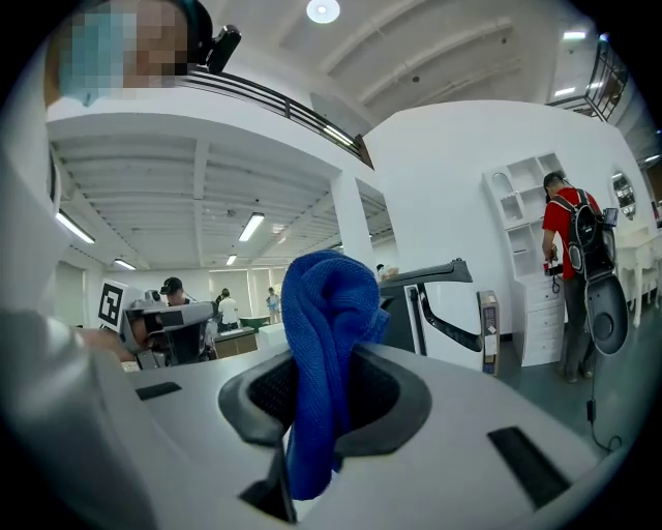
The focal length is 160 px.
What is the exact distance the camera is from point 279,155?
4.334ft

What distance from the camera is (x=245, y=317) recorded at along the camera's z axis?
4813mm

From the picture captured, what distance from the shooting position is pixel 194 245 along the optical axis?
3.18 meters

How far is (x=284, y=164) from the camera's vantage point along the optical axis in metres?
1.76

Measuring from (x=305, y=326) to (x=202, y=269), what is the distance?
6011mm

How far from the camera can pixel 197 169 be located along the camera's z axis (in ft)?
3.98

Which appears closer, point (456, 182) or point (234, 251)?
point (456, 182)

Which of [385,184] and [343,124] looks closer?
[385,184]

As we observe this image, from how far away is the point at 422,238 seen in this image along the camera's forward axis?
6.206ft

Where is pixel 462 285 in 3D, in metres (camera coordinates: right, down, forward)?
(0.683, 0.118, 0.641)

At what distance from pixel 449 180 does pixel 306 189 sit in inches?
81.12

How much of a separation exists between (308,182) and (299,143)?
0.90 m

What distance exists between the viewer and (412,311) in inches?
30.25

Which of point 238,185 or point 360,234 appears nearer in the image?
point 360,234

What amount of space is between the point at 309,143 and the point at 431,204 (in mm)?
1672

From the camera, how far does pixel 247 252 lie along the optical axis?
4.57 meters

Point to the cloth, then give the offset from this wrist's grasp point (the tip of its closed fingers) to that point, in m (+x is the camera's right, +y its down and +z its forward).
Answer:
[323, 362], offset (0.005, -0.001, -0.034)

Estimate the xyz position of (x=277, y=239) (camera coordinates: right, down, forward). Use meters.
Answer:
(-1.309, -0.582, 3.924)
